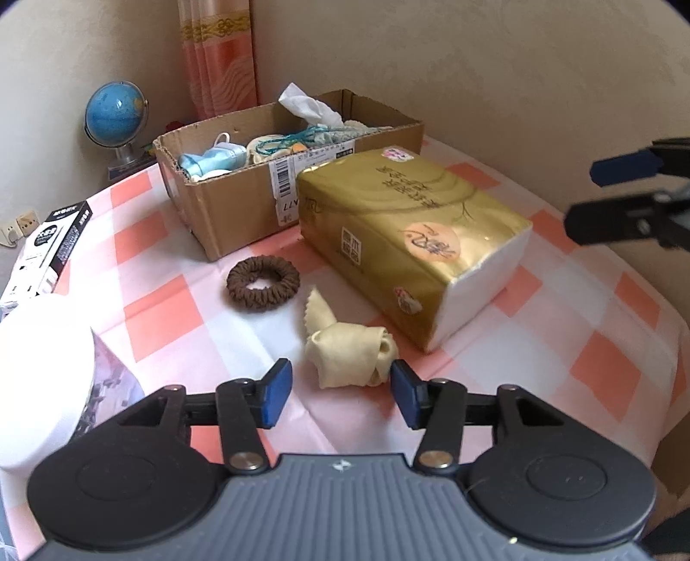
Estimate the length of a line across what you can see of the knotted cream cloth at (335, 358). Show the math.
Physical size ~ 3.6 cm
Edges: (319, 387), (356, 323)
Size in pixels = sqrt((356 - 319)**2 + (387 - 323)**2) = 74 px
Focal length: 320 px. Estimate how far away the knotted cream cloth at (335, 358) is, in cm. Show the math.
Depth = focal length * physical size / size in pixels = 320 * 3.6 / 74 = 15.6 cm
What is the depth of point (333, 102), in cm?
33.6
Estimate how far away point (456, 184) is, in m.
0.19
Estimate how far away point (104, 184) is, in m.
0.88
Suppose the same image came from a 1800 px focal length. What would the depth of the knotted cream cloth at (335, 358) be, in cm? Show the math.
Depth = focal length * physical size / size in pixels = 1800 * 3.6 / 74 = 87.6 cm
